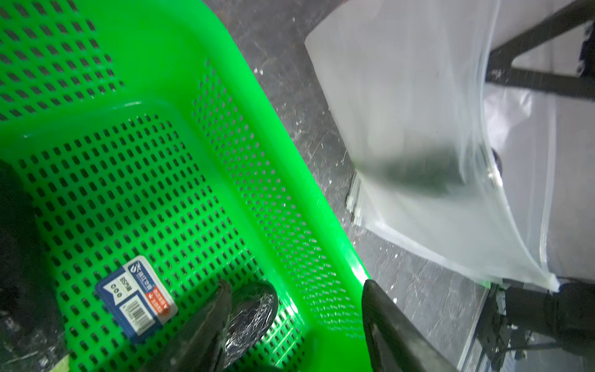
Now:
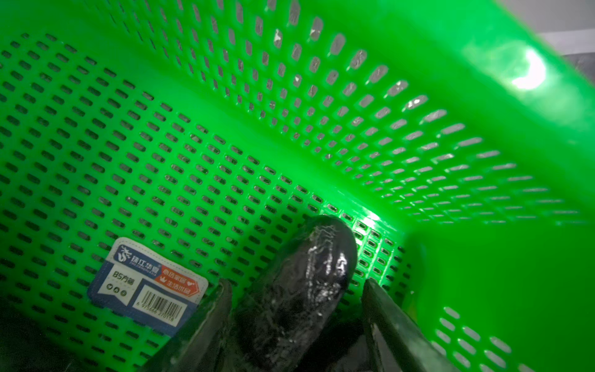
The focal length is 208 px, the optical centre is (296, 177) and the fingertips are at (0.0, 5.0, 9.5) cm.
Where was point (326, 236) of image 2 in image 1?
[267, 301]
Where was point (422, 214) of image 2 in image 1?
[321, 318]
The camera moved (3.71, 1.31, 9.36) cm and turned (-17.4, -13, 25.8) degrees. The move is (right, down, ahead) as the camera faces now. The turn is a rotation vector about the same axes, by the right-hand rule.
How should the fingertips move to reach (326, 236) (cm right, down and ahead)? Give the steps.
In image 1: (267, 301)
Lens distortion: small, but non-square pixels can throw off triangulation
Depth by eye ≈ 10.2 cm
Right of the camera ≈ 1.4 cm
Down from the camera ≈ 2.7 cm
From the fingertips = (right, down, depth) - fingertips = (1.4, 2.7, 10.2) - (0.0, 5.0, 9.5) = (1.4, -2.3, 0.7) cm
Between the fingers? no
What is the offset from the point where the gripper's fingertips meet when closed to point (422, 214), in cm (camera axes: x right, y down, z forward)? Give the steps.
In image 1: (321, 318)
Lens distortion: small, but non-square pixels can throw off triangulation
Depth by eye ≈ 12.7 cm
Right of the camera ≈ 7.7 cm
Down from the camera ≈ 2.1 cm
From the fingertips = (right, down, depth) - fingertips = (7.7, 2.1, 12.7) - (0.0, 5.0, 9.5) = (7.7, -2.9, 3.2) cm
Between the fingers? no
